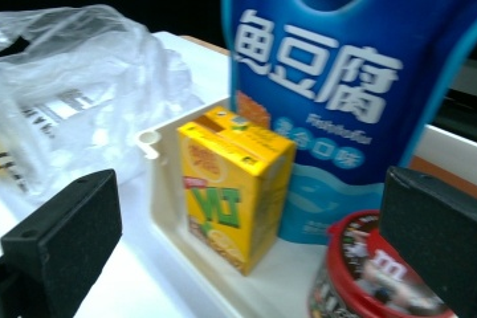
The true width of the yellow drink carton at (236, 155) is 7.3 centimetres.
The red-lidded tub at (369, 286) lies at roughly 14.1 centimetres from the camera.
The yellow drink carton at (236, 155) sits 16.4 centimetres from the camera.
